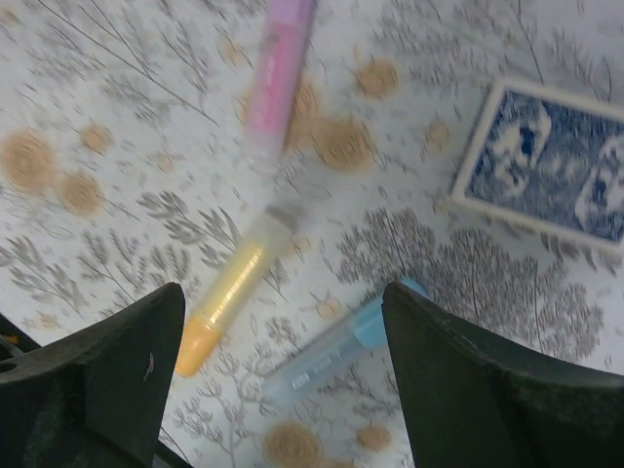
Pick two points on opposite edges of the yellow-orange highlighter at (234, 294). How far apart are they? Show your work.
Real size: about 2.2 cm
Opposite edges: (215, 281), (246, 302)
Apparent size = sqrt((246 - 215)^2 + (302 - 281)^2) = 37 px
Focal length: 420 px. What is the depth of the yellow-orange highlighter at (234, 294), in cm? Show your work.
Distance = focal length * real size / apparent size = 420 * 2.2 / 37 = 25.0 cm
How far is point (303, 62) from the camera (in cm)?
23.3
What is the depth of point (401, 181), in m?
0.237
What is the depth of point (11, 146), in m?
0.274
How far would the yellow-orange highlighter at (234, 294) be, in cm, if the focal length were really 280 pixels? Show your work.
Distance = focal length * real size / apparent size = 280 * 2.2 / 37 = 16.6 cm
